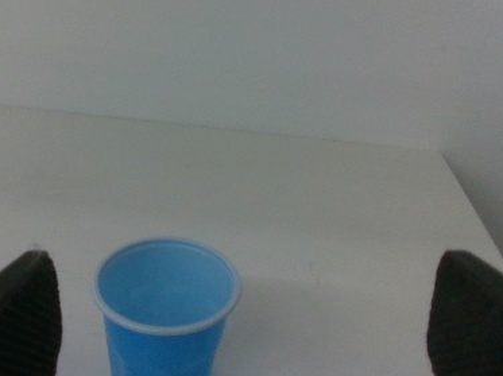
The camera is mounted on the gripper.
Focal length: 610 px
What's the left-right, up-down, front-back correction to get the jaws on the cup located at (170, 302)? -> Left 3.0 centimetres / down 13.1 centimetres / forward 18.5 centimetres
